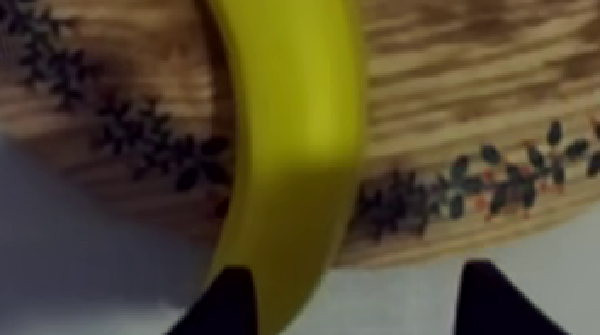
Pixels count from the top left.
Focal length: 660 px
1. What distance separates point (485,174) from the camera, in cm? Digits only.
20.7
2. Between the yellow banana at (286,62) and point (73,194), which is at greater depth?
point (73,194)
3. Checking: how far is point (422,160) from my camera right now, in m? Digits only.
0.203
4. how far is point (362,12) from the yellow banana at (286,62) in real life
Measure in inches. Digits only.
2.0
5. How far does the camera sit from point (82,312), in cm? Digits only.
20.7
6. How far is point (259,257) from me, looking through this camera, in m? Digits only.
0.167
